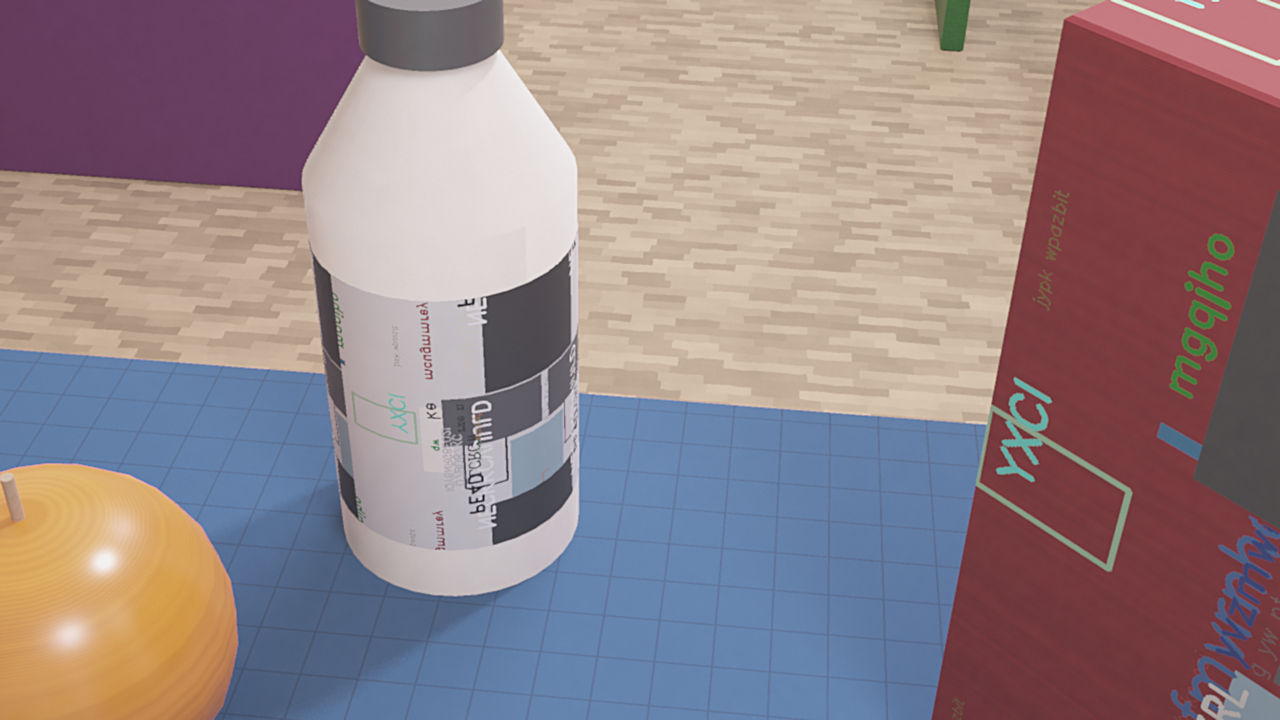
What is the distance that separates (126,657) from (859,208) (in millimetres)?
1568

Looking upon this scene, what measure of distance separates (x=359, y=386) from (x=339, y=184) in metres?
0.049

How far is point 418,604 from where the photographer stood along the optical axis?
0.384 meters

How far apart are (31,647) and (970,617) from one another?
17.8cm

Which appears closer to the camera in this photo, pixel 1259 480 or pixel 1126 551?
pixel 1259 480

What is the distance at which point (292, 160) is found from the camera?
179.2 centimetres

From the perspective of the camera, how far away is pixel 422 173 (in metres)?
0.326

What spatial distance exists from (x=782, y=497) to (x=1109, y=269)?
0.174m

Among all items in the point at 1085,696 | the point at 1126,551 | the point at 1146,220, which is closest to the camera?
the point at 1146,220

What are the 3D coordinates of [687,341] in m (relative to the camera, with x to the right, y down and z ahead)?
(0.047, -0.018, 1.599)

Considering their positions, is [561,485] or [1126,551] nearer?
[1126,551]

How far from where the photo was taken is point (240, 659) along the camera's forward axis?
369mm

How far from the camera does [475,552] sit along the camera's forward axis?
0.379m

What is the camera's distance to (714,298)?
1.661m

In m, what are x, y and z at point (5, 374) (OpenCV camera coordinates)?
(-0.180, 0.004, 0.454)

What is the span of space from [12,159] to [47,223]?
12.8 cm

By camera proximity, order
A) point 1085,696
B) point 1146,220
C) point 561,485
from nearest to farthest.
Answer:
point 1146,220 → point 1085,696 → point 561,485

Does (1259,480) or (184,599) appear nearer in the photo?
(1259,480)

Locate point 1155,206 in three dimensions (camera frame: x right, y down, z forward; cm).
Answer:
(7.9, -2.3, 24.4)

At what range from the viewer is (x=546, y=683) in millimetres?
365

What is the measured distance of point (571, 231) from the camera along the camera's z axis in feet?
1.154

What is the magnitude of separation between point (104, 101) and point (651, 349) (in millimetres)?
688

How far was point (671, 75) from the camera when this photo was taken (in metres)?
2.071
